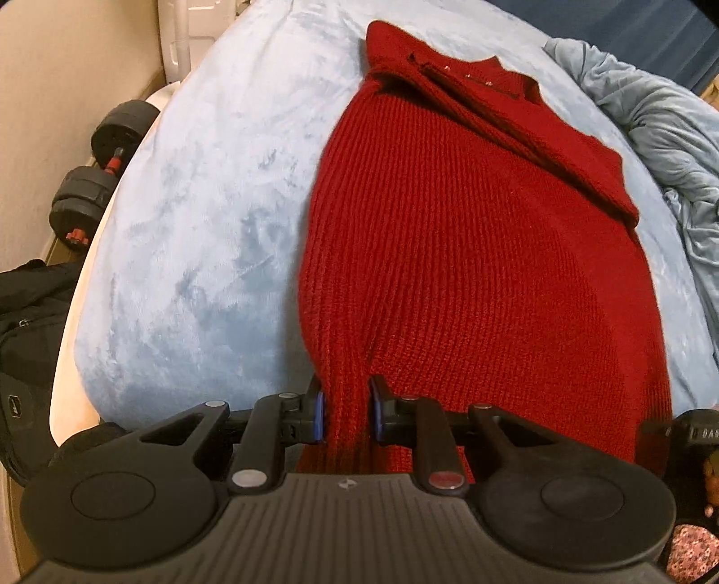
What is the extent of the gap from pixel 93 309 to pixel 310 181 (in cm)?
18.6

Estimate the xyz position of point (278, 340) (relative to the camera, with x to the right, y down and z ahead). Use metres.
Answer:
(-0.042, 0.023, 0.193)

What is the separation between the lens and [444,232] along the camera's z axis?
227 mm

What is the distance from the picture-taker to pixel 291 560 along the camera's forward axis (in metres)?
0.04

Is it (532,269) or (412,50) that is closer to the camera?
(532,269)

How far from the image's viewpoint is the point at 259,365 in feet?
0.60

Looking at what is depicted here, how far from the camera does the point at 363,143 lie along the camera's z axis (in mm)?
253

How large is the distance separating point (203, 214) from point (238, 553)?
22.0 centimetres

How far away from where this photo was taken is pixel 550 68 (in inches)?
24.92

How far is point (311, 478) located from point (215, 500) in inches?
0.79

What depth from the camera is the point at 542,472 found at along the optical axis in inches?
2.22

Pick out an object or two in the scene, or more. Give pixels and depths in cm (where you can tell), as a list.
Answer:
- black bag (27, 324)
- crumpled grey-blue cover (664, 148)
- light blue plush blanket (202, 202): 21.9 cm
- red knit sweater (472, 247): 22.6 cm

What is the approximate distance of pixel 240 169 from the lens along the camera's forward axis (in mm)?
241

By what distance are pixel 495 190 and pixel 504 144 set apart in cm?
9.0

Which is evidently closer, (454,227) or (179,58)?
(454,227)

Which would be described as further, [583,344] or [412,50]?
[412,50]

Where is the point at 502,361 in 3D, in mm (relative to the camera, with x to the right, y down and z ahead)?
(95, 37, 190)

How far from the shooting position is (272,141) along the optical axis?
26.1cm
